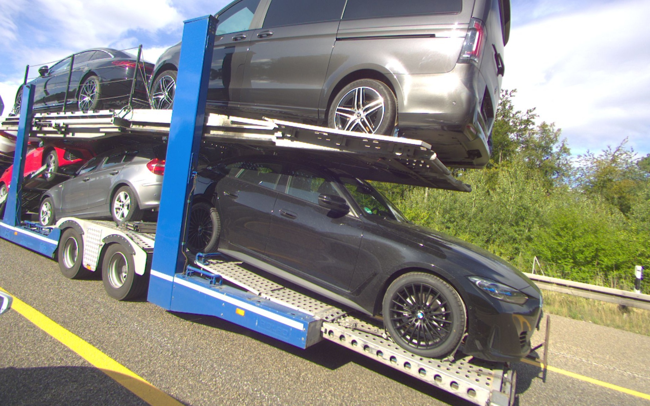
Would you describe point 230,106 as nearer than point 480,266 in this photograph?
No

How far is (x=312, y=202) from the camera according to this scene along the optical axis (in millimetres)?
3446

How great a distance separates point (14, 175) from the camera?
773cm

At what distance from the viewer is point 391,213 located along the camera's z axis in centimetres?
318

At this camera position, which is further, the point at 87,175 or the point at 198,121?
the point at 87,175

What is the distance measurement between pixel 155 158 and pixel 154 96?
1059mm

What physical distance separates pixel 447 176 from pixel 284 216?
175cm

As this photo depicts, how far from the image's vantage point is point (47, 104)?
6327mm

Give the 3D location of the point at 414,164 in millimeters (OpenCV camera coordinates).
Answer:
(887, -458, 3348)

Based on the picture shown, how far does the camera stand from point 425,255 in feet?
8.87

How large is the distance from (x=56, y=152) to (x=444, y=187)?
7.47 metres

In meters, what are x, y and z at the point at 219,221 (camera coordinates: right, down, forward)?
(-1.30, 0.11, 4.03)

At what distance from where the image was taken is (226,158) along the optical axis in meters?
6.78

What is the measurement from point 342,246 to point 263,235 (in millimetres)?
937

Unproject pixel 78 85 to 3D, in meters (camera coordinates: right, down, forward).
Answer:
(-4.29, -2.11, 5.77)

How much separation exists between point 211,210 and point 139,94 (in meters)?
2.19

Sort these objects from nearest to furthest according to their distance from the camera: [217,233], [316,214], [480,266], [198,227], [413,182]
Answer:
[480,266], [316,214], [198,227], [217,233], [413,182]

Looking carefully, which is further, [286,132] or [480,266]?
[286,132]

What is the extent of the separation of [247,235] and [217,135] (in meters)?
1.15

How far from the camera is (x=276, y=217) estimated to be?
3.53 meters

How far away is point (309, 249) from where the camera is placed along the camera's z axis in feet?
10.7

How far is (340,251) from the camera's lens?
3058 mm

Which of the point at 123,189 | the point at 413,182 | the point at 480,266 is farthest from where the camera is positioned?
the point at 123,189
